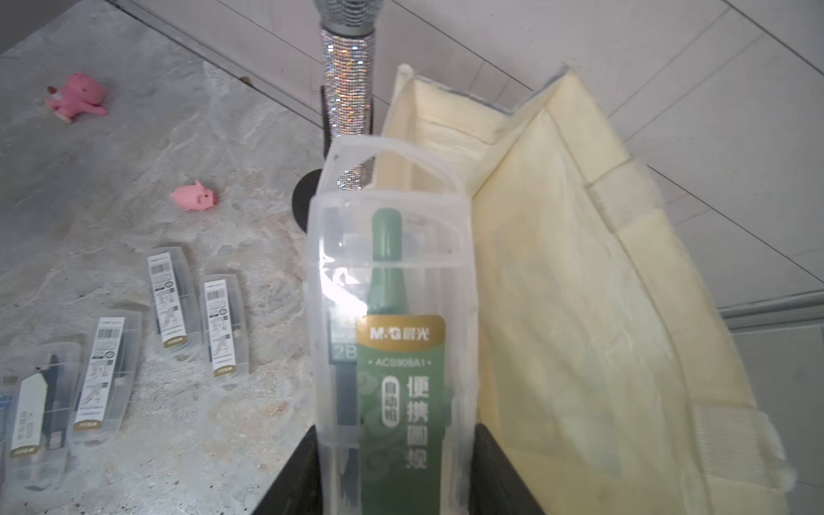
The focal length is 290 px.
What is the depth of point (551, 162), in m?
0.243
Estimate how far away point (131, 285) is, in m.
0.364
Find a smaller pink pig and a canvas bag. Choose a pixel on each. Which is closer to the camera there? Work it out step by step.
Smaller pink pig: pixel (193, 197), depth ~ 39.4 cm
Canvas bag: pixel (628, 424), depth ~ 22.9 cm
Comparison: 22.9 < 39.4
Answer: canvas bag
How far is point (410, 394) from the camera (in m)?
0.065
